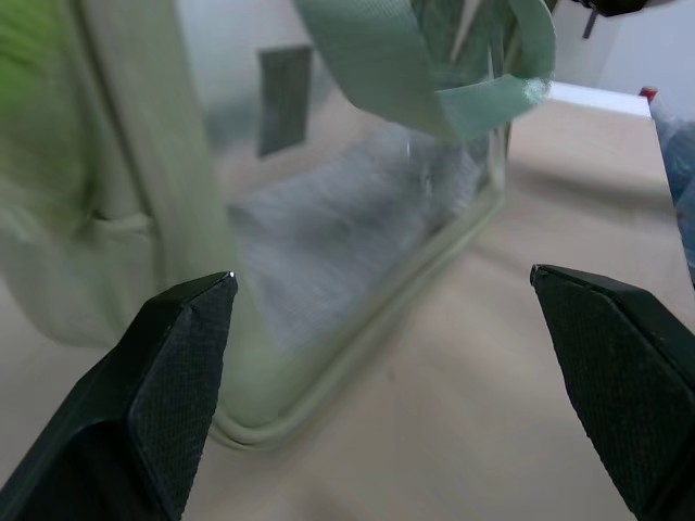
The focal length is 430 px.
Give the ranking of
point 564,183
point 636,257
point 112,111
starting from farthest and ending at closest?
point 564,183 → point 636,257 → point 112,111

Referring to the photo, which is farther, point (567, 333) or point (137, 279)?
point (137, 279)

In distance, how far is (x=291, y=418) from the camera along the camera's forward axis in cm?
18.1

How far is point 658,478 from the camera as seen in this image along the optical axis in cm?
6.1

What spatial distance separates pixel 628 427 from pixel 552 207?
12.47 inches

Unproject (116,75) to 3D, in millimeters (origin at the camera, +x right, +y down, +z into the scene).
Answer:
(-47, -37, 85)

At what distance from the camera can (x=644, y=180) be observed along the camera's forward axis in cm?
41.0

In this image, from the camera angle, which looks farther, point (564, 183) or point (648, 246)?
point (564, 183)

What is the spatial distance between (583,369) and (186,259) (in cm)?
9.3

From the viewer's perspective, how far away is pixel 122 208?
0.098 metres

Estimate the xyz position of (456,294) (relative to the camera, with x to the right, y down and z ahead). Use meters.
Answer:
(0.064, 0.022, 0.256)

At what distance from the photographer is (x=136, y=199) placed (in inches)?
3.78

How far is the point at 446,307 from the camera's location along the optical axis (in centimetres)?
24.8

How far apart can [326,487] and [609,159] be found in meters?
0.442

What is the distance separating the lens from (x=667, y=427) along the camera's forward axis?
60mm

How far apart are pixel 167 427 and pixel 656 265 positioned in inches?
13.47

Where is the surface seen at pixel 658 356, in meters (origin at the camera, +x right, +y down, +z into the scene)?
(0.045, 0.015, 0.062)

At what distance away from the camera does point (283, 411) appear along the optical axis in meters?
0.179

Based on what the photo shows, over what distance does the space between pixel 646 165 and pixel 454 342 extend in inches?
14.07

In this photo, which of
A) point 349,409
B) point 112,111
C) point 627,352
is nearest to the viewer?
point 627,352

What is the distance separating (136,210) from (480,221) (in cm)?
25.4

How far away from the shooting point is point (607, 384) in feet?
0.240

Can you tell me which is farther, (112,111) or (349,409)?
(349,409)
